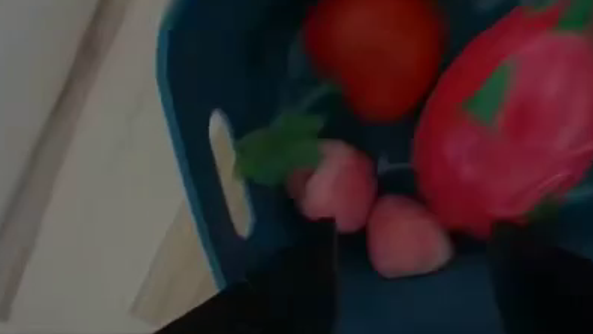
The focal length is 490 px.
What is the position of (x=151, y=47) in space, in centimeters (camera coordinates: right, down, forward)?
(-4.8, -4.0, 17.0)

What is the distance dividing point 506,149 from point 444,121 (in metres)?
0.017

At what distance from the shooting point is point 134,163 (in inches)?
7.19

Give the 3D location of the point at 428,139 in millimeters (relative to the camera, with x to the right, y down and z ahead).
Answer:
(34, -7, 122)

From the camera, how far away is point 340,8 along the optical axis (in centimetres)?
12.4

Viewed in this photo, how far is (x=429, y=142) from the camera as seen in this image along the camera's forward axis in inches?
4.80

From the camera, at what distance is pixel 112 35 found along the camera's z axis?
172 millimetres

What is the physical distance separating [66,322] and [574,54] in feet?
0.665

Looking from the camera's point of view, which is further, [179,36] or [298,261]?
[179,36]

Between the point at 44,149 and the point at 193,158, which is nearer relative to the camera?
the point at 193,158

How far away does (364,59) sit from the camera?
0.410 ft

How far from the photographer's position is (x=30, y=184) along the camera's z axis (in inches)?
7.54

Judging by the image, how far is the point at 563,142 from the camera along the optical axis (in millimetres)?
108

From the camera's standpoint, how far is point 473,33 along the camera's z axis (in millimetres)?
146

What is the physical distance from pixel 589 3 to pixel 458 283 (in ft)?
0.261

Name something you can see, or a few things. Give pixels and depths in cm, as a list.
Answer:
- red round fruit [374,29]: 12.3 cm
- big pink dragon fruit [516,118]: 11.0 cm

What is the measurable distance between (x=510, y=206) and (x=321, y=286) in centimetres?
6.1

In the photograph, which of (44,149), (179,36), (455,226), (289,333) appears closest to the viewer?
(289,333)
